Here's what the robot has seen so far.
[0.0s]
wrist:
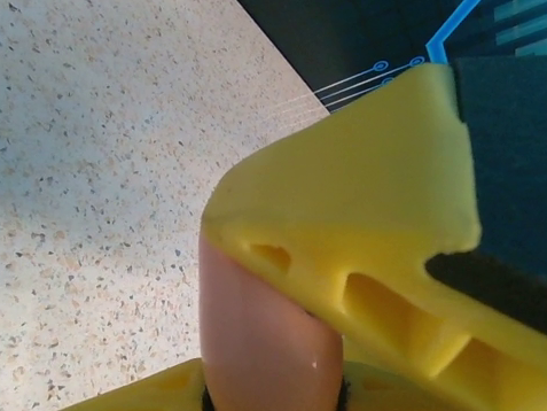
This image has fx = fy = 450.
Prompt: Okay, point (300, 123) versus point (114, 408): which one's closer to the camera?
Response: point (114, 408)

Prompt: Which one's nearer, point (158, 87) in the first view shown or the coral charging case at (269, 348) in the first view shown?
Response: coral charging case at (269, 348) in the first view shown

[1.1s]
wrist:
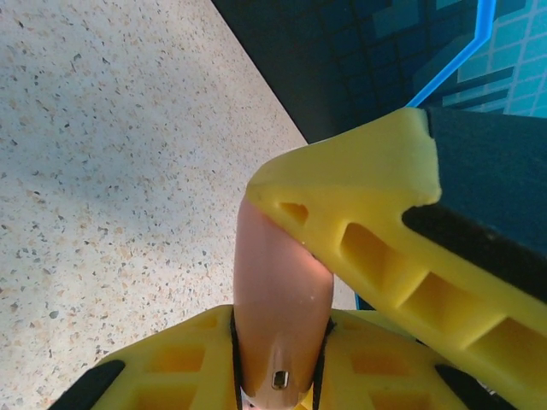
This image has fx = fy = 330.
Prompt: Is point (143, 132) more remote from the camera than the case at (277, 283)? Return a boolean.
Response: true

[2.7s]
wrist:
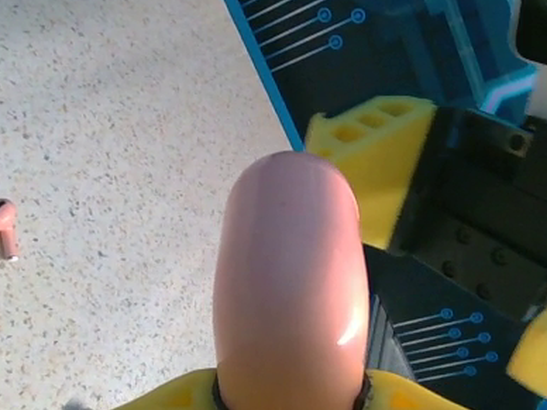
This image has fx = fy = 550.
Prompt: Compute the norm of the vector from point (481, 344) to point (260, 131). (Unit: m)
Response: 0.475

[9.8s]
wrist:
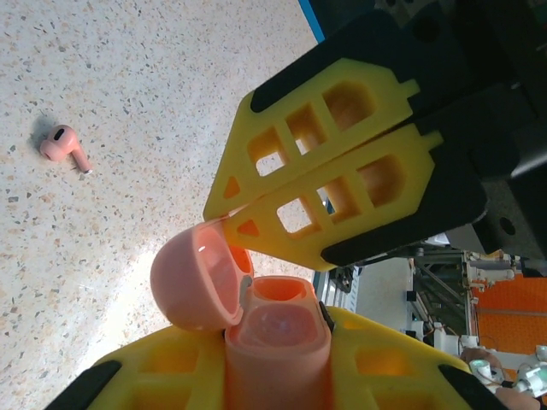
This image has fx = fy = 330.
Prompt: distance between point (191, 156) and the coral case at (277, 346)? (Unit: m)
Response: 0.248

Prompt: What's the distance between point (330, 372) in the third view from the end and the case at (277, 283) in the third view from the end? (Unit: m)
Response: 0.020

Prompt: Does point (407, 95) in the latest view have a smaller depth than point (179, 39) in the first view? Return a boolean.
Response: true

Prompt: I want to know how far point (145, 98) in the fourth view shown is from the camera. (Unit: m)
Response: 0.259

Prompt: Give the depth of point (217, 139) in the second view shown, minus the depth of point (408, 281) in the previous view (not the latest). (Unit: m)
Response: -0.519

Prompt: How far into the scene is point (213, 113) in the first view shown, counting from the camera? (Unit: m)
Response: 0.320

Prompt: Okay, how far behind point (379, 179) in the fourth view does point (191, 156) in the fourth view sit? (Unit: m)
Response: 0.210

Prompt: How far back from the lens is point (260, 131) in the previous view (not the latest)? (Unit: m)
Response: 0.630

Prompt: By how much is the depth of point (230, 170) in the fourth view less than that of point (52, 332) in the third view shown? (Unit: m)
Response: 0.210

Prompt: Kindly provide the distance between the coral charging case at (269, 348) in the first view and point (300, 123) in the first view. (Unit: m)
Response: 0.439

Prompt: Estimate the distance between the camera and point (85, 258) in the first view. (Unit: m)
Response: 0.187

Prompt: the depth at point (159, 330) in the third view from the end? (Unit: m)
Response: 0.185

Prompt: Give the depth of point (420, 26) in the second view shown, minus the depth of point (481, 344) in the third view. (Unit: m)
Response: -0.444

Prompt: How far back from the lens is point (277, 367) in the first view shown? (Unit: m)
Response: 0.063

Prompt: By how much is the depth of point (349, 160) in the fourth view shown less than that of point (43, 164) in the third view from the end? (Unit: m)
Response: 0.063

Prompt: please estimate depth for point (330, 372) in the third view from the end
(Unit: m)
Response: 0.064

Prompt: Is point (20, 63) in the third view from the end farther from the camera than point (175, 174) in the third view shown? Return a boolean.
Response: false

